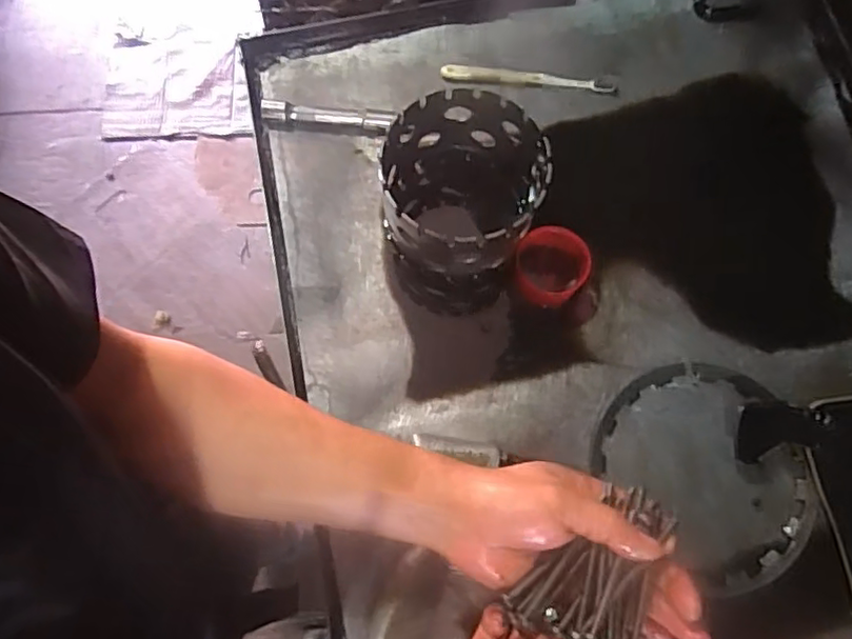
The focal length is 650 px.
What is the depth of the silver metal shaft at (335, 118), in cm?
68.1
